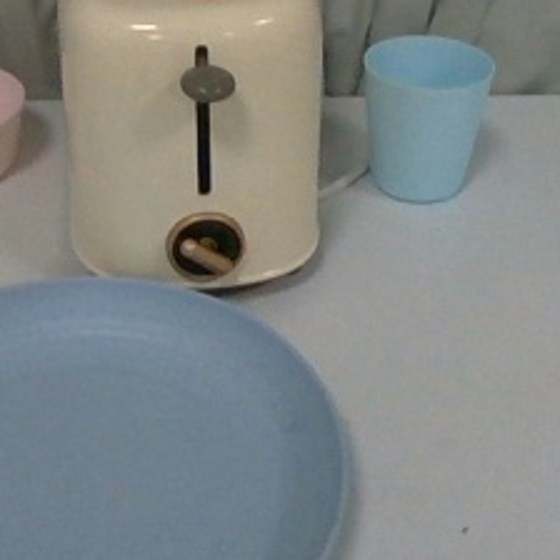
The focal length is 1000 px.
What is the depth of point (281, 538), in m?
0.390
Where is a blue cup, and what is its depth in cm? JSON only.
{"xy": [416, 161], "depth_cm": 60.0}
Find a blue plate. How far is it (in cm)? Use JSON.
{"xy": [126, 453], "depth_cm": 43.5}
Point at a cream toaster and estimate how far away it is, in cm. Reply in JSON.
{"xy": [193, 73], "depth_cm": 45.4}
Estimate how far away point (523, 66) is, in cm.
72.0
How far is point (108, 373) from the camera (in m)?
0.479
